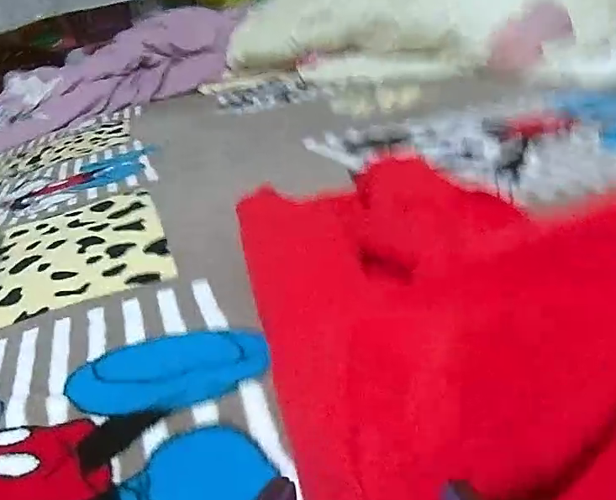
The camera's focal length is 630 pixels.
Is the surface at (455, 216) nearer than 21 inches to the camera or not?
yes
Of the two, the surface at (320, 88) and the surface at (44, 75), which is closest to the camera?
the surface at (320, 88)
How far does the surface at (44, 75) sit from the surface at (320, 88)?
28.6 inches
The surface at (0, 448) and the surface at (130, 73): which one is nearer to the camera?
the surface at (0, 448)
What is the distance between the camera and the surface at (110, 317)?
14.7 inches
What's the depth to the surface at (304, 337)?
11.3 inches
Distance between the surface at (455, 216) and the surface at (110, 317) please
8.6 inches
